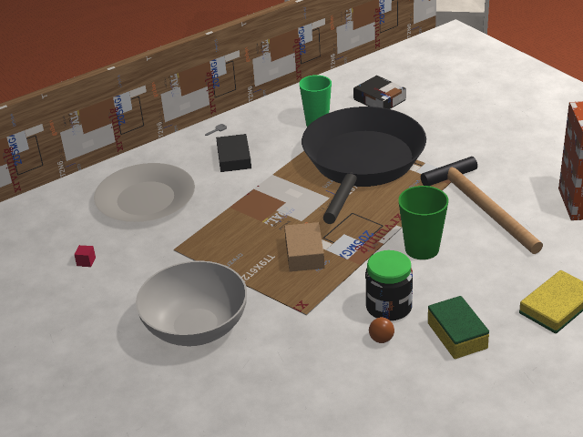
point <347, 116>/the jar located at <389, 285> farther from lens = Point <347, 116>
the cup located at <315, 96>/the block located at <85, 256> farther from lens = The cup
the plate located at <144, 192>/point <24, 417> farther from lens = The plate located at <144, 192>
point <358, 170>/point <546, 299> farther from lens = Point <358, 170>
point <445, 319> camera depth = 1.59m
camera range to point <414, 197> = 1.76m
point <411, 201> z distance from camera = 1.76m
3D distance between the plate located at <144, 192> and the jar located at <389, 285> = 0.58m
